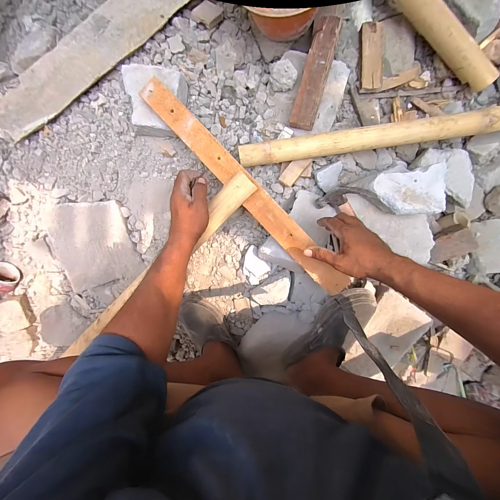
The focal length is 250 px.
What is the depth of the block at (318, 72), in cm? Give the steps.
Opposite edges: (333, 15), (299, 129)
Physical size: about 29.1 cm
Size in pixels = sqrt((333 - 299)^2 + (129 - 15)^2) = 119 px
Distance from the camera = focal length * physical size / size in pixels = 250 * 29.1 / 119 = 61.1 cm
